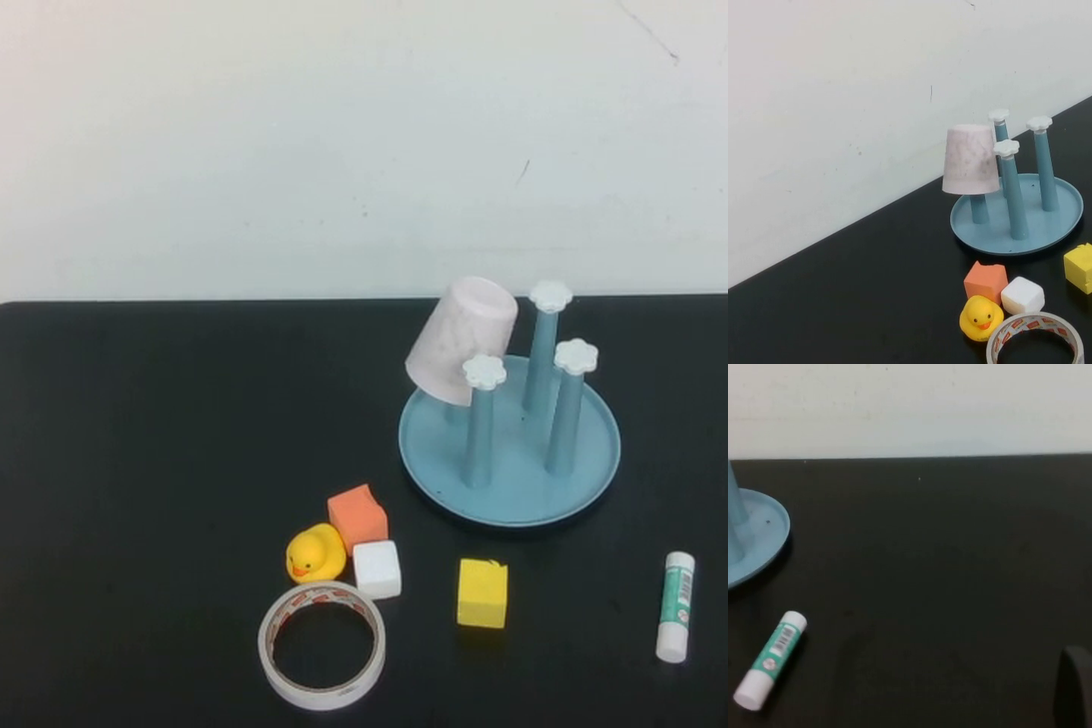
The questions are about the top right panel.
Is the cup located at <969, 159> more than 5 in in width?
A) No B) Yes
A) No
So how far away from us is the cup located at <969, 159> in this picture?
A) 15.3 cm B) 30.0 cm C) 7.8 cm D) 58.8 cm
D) 58.8 cm
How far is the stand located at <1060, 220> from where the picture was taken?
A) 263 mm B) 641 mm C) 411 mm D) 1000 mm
B) 641 mm
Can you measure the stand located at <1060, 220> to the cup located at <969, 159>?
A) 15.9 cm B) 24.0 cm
A) 15.9 cm
